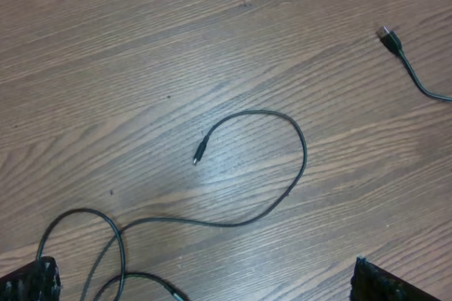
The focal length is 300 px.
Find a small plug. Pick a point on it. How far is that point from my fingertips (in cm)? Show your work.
Where the fingertips would meet: at (206, 275), depth: about 9.5 cm
Small plug: at (388, 36), depth: about 42.8 cm
Ahead = object depth - fingertip depth = 42.8 - 9.5 = 33.3 cm
Right of the fingertips: about 25.5 cm
Down from the fingertips: about -22.1 cm
Total distance = sqrt(ahead^2 + right^2 + down^2) = sqrt(33.3^2 + 25.5^2 + (-22.1)^2) = 47.4 cm
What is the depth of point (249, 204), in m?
0.407
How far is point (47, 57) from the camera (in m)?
0.402
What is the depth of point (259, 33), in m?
0.420
